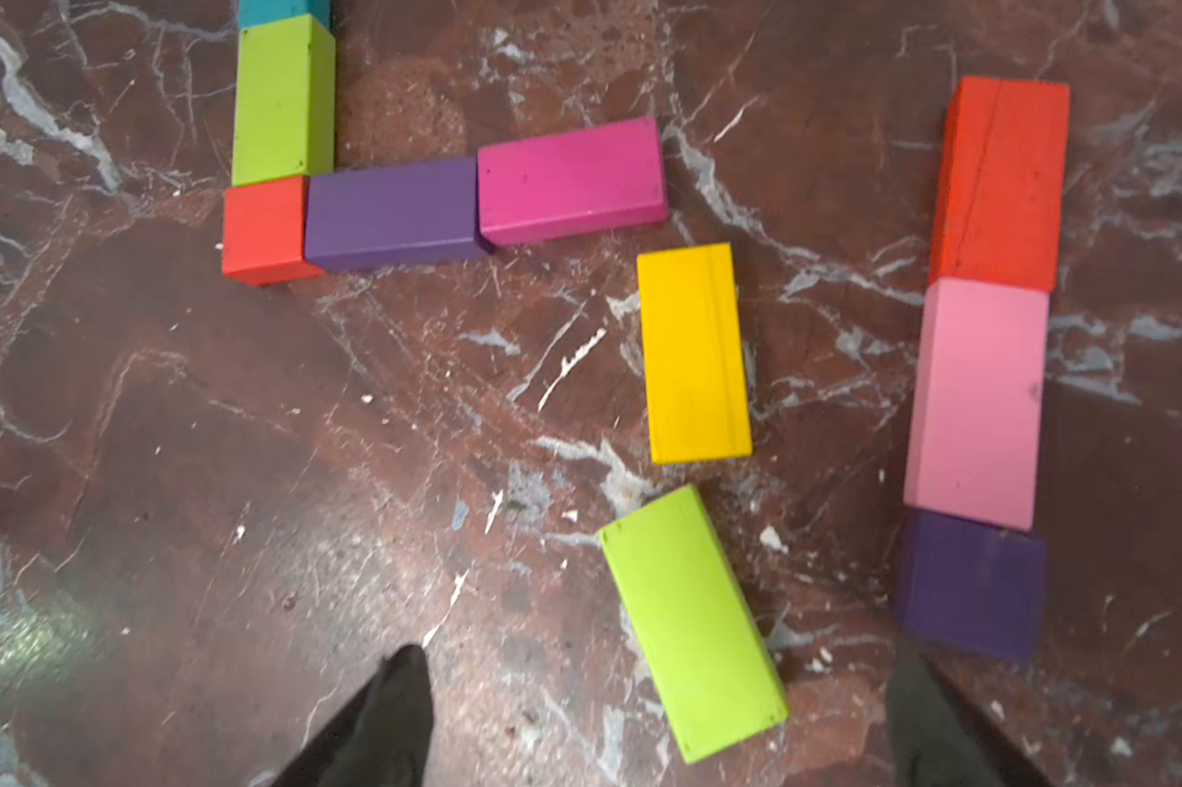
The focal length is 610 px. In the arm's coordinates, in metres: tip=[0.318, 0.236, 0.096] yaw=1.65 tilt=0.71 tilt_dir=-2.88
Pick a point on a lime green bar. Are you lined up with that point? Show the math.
Lime green bar: pixel (701, 641)
Spot straight below the gripper: (697, 590)
Offset right in the picture ~ 0.001 m
Offset up in the picture ~ -0.012 m
Picture right, in the arm's axes = (cos(yaw), sin(yaw)) = (cos(1.65), sin(1.65)) = (-0.079, 0.997)
Picture up, in the arm's axes = (-sin(yaw), cos(yaw)) = (-0.997, -0.079)
Move = offset right * picture right + offset up * picture up = 0.001 * (-0.079, 0.997) + (-0.012) * (-0.997, -0.079) = (0.012, 0.002) m
Goal = tip + move = (0.318, 0.236) + (0.012, 0.002) = (0.330, 0.238) m
Distance to move = sqrt(0.012**2 + 0.002**2) = 0.012 m
Lined up (within 0.02 m)? 0.012 < 0.02, so yes
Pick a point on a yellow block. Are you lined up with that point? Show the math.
Yellow block: pixel (695, 368)
Spot straight below the gripper: (697, 590)
Offset right in the picture ~ -0.001 m
Offset up in the picture ~ 0.056 m
Picture right, in the arm's axes = (cos(yaw), sin(yaw)) = (cos(1.65), sin(1.65)) = (-0.079, 0.997)
Picture up, in the arm's axes = (-sin(yaw), cos(yaw)) = (-0.997, -0.079)
Move = offset right * picture right + offset up * picture up = -0.001 * (-0.079, 0.997) + 0.056 * (-0.997, -0.079) = (-0.056, -0.005) m
Goal = tip + move = (0.318, 0.236) + (-0.056, -0.005) = (0.262, 0.231) m
Distance to move = sqrt((-0.056)**2 + (-0.005)**2) = 0.056 m
Lined up (within 0.02 m)? 0.056 >= 0.02, so no
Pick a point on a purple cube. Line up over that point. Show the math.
Purple cube: pixel (395, 215)
Spot straight below the gripper: (697, 590)
Offset right in the picture ~ -0.100 m
Offset up in the picture ~ 0.105 m
Picture right, in the arm's axes = (cos(yaw), sin(yaw)) = (cos(1.65), sin(1.65)) = (-0.079, 0.997)
Picture up, in the arm's axes = (-sin(yaw), cos(yaw)) = (-0.997, -0.079)
Move = offset right * picture right + offset up * picture up = -0.100 * (-0.079, 0.997) + 0.105 * (-0.997, -0.079) = (-0.097, -0.108) m
Goal = tip + move = (0.318, 0.236) + (-0.097, -0.108) = (0.221, 0.128) m
Distance to move = sqrt((-0.097)**2 + (-0.108)**2) = 0.145 m
Lined up already (within 0.02 m)? 0.145 >= 0.02, so no
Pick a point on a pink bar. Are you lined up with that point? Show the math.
Pink bar: pixel (581, 181)
Spot straight below the gripper: (697, 590)
Offset right in the picture ~ -0.037 m
Offset up in the picture ~ 0.113 m
Picture right, in the arm's axes = (cos(yaw), sin(yaw)) = (cos(1.65), sin(1.65)) = (-0.079, 0.997)
Picture up, in the arm's axes = (-sin(yaw), cos(yaw)) = (-0.997, -0.079)
Move = offset right * picture right + offset up * picture up = -0.037 * (-0.079, 0.997) + 0.113 * (-0.997, -0.079) = (-0.110, -0.046) m
Goal = tip + move = (0.318, 0.236) + (-0.110, -0.046) = (0.208, 0.190) m
Distance to move = sqrt((-0.110)**2 + (-0.046)**2) = 0.119 m
Lined up (within 0.02 m)? 0.119 >= 0.02, so no
